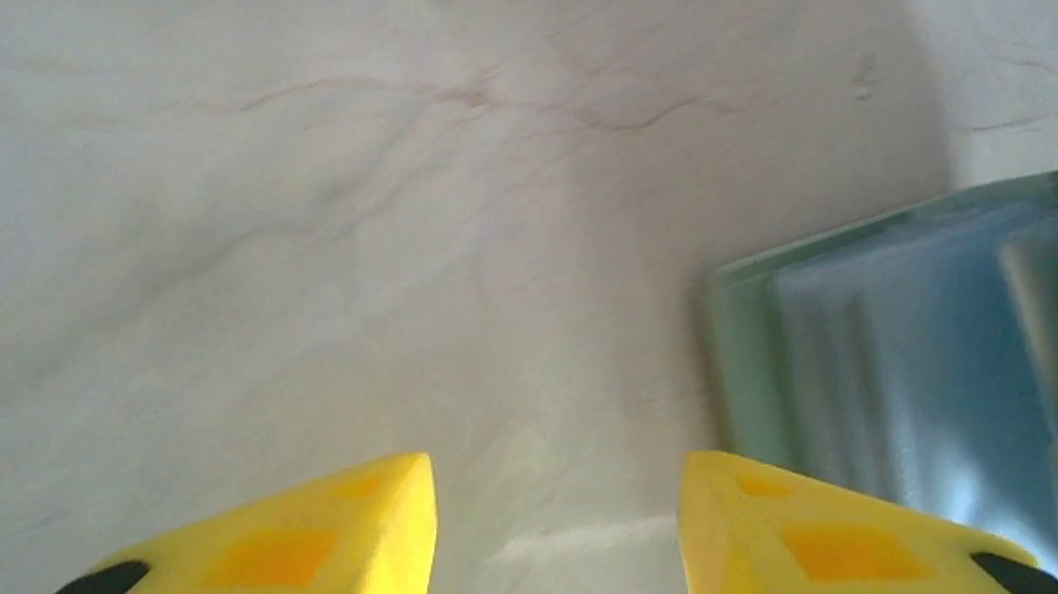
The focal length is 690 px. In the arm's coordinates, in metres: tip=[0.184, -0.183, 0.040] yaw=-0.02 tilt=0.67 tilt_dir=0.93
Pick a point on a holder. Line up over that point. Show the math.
Holder: pixel (911, 367)
Spot straight below the gripper: (492, 447)
Error right in the picture ≈ 0.074 m
Error up in the picture ≈ 0.011 m
Picture right, in the arm's axes = (cos(yaw), sin(yaw)) = (cos(-0.02), sin(-0.02)) = (1.000, -0.020)
Picture up, in the arm's axes = (-sin(yaw), cos(yaw)) = (0.020, 1.000)
Move = error right × picture right + error up × picture up = 0.074 × (1.000, -0.020) + 0.011 × (0.020, 1.000) = (0.074, 0.010) m
New position = tip + move = (0.184, -0.183) + (0.074, 0.010) = (0.258, -0.173) m
Distance to move = √(0.074² + 0.010²) = 0.075 m
Lined up already (within 0.02 m)? 0.075 ≥ 0.02, so no
